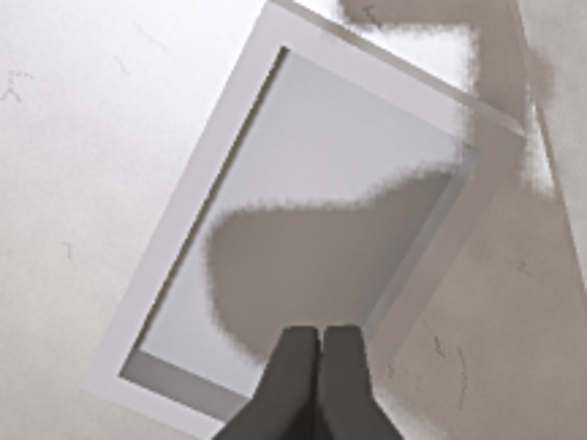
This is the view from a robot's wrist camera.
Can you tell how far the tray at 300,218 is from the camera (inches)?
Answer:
8.1 inches
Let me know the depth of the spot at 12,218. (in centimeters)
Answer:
21.6 centimeters
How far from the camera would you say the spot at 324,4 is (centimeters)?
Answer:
19.0 centimeters
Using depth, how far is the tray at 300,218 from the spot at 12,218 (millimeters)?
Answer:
72 millimeters
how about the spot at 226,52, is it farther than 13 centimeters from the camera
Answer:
Yep
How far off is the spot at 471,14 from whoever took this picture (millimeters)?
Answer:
188 millimeters
